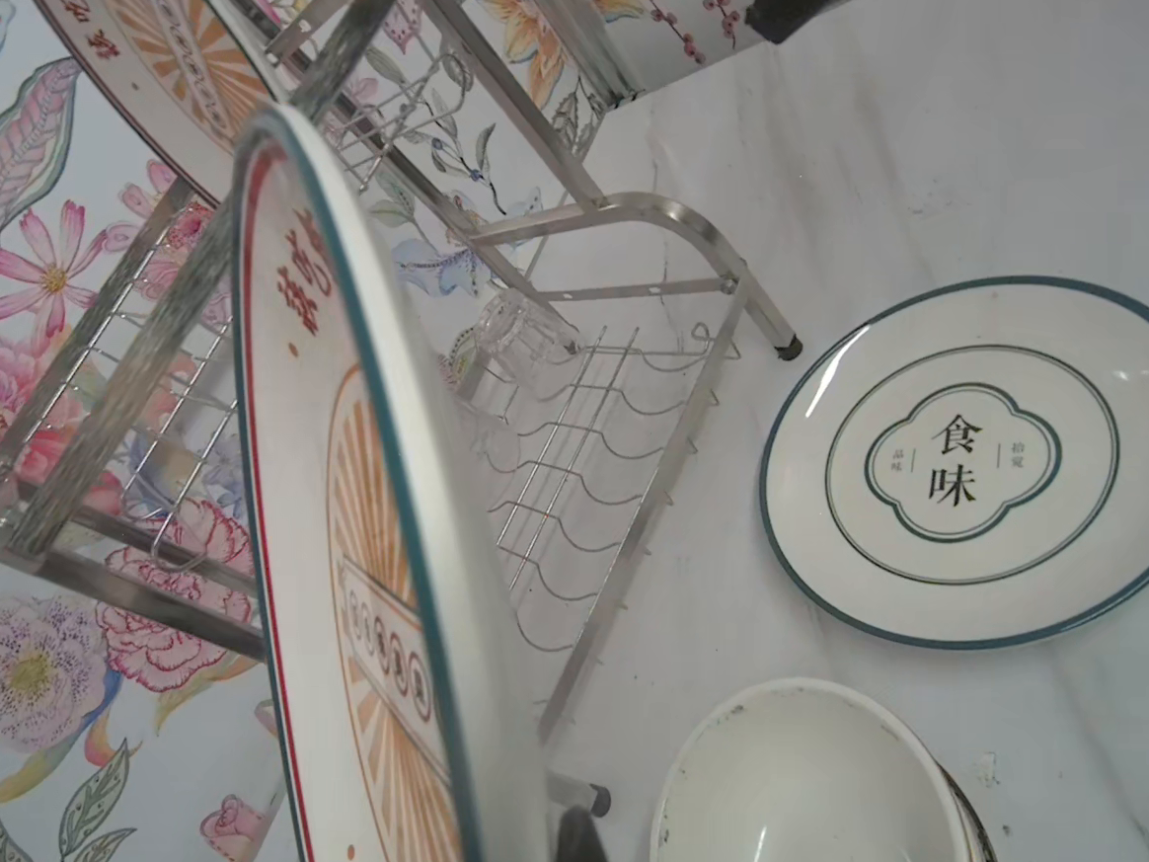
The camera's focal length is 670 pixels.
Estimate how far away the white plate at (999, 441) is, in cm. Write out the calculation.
Physical span ~ 18.8 cm
Edge pixels: (949, 287), (1037, 638)
Span in the image = sqrt((1037 - 949)**2 + (638 - 287)**2) = 362 px
Distance from the camera = focal length * physical span / span in the image = 670 * 18.8 / 362 = 34.8 cm
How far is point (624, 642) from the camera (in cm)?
44.7
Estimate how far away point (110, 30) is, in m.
0.36
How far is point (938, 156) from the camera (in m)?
0.46
